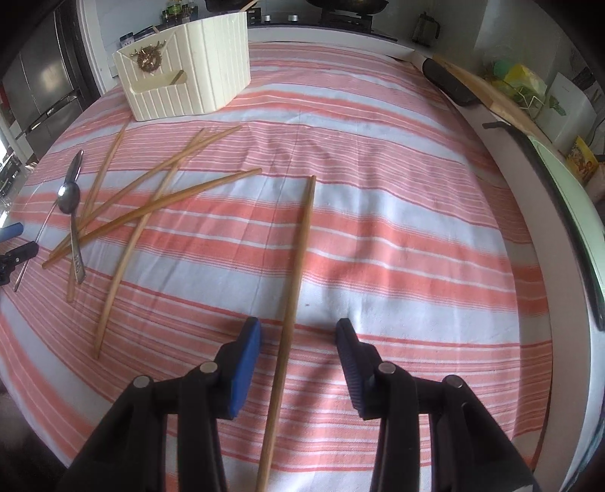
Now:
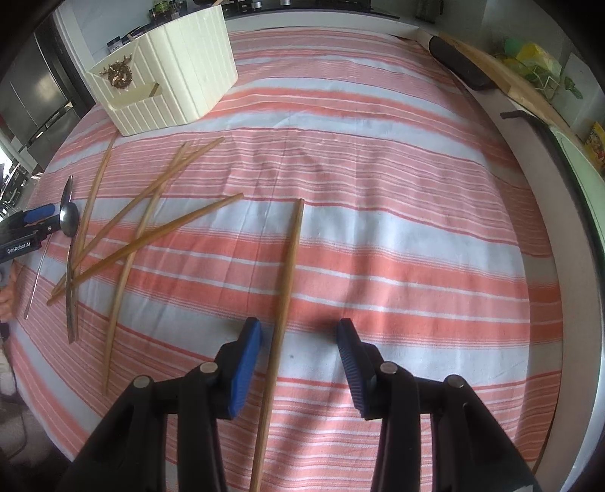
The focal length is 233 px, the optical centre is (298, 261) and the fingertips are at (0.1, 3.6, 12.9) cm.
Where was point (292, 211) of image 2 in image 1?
[305, 185]
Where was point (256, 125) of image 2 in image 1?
[270, 120]
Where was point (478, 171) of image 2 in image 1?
[461, 169]
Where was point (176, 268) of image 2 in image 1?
[192, 227]
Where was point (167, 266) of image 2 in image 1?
[184, 226]
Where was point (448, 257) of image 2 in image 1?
[439, 231]
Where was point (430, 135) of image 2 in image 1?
[420, 139]
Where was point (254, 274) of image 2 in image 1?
[270, 233]
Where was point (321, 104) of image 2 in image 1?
[326, 108]
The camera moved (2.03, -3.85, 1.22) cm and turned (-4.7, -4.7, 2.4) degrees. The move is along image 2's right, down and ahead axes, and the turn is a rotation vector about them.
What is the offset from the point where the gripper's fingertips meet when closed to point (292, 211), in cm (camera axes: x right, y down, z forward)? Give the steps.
In image 1: (305, 185)
Lens distortion: small
Without the rotation = (305, 185) rotated by (4.7, 4.7, -2.4) degrees = (321, 162)
Disparity in y = 162 - 211 = -49 px
Pixels from centre = 162 - 261 = -99 px
Depth = (focal length * move down - pixels from centre * move ahead) / disparity = (233 * (-3.85) - (-99) * 1.22) / (-49) = (-897.05 - (-120.78)) / (-49) = -776.27 / (-49) = 15.8 cm
Right of the camera = (x - centre x) * depth / focal length = (292 - 298) * 15.8 / 233 = -0.4 cm
Down from the camera = (y - centre y) * depth / focal length = (211 - 261) * 15.8 / 233 = -3.4 cm
Offset = (right, down, depth) - fingertips = (-0.4, -3.4, 15.8) - (0.1, 3.6, 12.9) = (-0.5, -7.0, 2.9) cm
Would the fingertips close on that exact spot? no
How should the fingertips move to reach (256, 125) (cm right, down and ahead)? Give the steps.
In image 1: (270, 120)
Lens distortion: too large to triangulate
Depth ≈ 19.1 cm
Right of the camera ≈ -3.9 cm
Down from the camera ≈ -12.8 cm
Offset = (right, down, depth) - fingertips = (-3.9, -12.8, 19.1) - (0.1, 3.6, 12.9) = (-4.0, -16.4, 6.2) cm
Would the fingertips close on that exact spot? no
